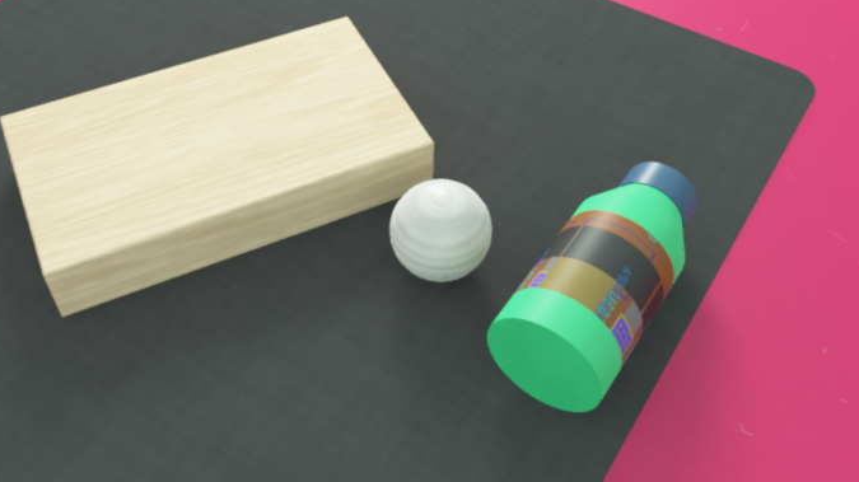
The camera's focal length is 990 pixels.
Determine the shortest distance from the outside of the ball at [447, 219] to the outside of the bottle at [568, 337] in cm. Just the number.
2.1
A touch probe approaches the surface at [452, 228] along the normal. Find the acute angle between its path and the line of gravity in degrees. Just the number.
38
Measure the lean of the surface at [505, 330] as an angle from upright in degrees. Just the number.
0
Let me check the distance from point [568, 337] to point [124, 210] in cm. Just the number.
17.7
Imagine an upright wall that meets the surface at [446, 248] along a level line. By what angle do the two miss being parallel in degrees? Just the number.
30
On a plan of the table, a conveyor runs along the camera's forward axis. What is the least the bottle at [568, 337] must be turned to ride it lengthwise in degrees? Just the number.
33
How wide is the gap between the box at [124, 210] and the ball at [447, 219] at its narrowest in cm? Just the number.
1.8
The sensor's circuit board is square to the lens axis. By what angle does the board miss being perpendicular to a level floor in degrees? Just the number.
51
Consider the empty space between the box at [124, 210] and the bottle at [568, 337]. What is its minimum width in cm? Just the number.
6.6
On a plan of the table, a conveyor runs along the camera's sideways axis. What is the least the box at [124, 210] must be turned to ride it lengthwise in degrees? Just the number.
26
